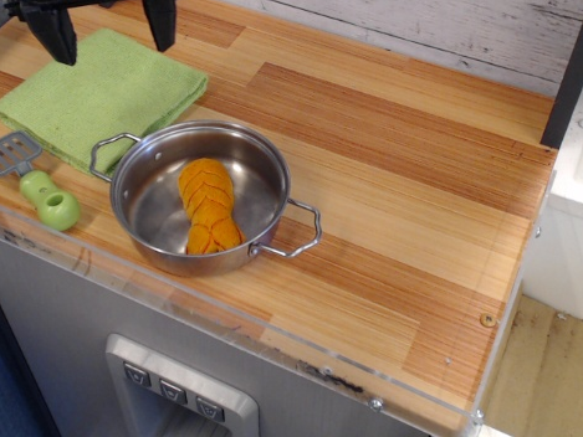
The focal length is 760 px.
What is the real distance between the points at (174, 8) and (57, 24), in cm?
6.4
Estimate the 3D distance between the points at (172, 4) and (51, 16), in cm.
6.4
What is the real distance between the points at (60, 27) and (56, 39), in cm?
0.7
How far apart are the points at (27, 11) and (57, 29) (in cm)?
1.9
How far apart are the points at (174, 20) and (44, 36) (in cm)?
7.1
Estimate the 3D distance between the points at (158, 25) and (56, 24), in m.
0.054
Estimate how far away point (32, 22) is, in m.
0.400
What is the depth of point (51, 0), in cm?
40.2
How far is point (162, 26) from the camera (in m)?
0.418
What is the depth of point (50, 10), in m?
0.396
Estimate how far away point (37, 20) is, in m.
0.399
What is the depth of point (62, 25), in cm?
42.1
